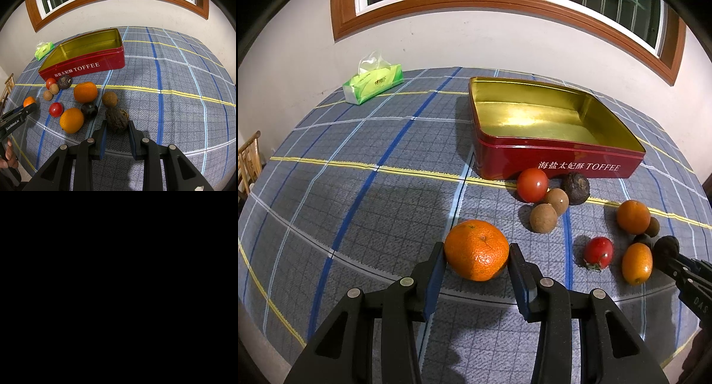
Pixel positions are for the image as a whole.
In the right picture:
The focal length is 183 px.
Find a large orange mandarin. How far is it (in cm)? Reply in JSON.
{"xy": [476, 250], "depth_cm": 9.8}
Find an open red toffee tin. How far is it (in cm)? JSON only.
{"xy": [549, 160], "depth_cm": 16.1}
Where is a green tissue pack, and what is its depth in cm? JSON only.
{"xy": [374, 84], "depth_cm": 29.7}
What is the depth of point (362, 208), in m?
0.16
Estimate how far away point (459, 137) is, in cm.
22.2
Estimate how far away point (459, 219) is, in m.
0.16
